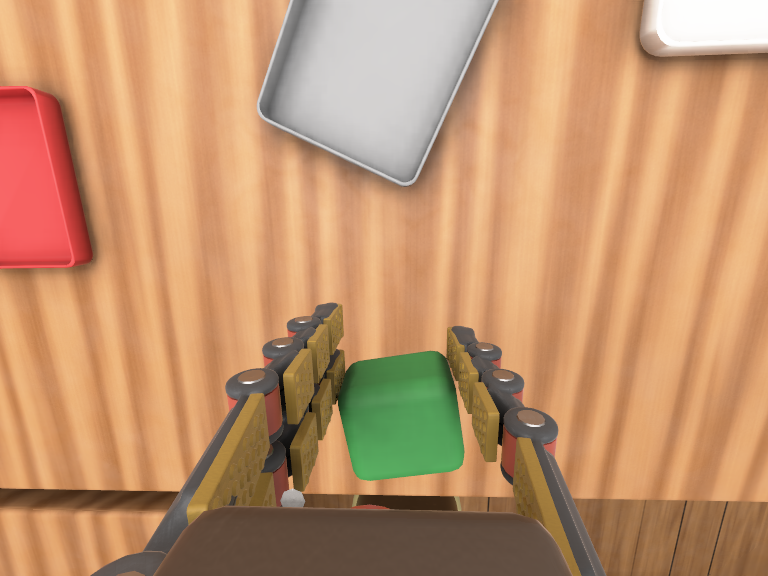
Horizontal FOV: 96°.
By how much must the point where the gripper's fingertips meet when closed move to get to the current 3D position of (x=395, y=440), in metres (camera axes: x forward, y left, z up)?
(-0.010, 0.000, -0.035)

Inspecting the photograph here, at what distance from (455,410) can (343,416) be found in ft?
0.17

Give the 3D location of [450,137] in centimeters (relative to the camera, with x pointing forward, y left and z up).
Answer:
(31.6, -6.1, 13.8)

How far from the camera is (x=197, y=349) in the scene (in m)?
0.38

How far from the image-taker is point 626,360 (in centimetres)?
36.0

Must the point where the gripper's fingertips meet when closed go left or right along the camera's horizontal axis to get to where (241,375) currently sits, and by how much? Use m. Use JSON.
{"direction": "left", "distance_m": 0.047}

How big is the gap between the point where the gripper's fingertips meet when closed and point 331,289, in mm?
201

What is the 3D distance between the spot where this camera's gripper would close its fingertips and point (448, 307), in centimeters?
19.9

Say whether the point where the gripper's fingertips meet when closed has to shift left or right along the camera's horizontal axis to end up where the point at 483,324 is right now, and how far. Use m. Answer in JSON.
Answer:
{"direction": "right", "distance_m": 0.098}

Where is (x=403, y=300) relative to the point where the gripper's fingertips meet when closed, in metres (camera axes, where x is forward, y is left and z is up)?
(0.189, -0.015, 0.021)

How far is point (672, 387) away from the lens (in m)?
0.36

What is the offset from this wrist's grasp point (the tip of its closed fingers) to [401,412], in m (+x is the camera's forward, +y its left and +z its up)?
(-0.014, -0.003, -0.021)

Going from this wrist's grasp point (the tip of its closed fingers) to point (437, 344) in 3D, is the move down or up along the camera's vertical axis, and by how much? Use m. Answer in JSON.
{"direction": "down", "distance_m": 0.026}

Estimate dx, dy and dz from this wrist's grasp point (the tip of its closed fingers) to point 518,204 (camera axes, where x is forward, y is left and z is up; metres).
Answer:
(0.162, -0.123, 0.113)

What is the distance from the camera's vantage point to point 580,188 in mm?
322

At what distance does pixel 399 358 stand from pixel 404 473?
53 millimetres

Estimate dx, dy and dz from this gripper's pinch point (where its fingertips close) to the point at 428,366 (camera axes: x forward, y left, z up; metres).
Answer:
(-0.002, -0.016, -0.003)

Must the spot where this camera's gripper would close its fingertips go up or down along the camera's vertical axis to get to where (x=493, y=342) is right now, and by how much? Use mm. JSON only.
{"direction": "down", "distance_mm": 23}

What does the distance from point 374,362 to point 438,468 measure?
0.187ft

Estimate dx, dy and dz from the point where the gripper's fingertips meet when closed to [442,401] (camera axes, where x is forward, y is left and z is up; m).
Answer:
(-0.016, -0.020, -0.015)
